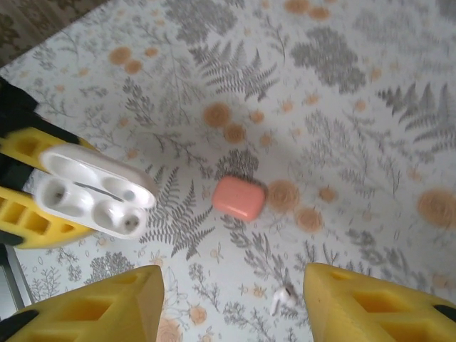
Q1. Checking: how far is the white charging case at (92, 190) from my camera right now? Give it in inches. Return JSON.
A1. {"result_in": 5.9}

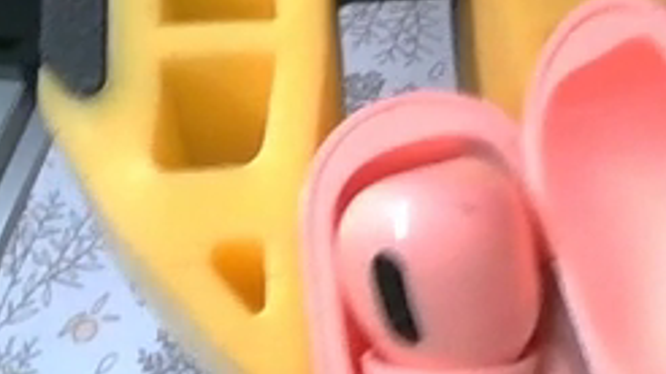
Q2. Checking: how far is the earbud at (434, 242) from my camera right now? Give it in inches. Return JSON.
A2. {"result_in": 2.9}

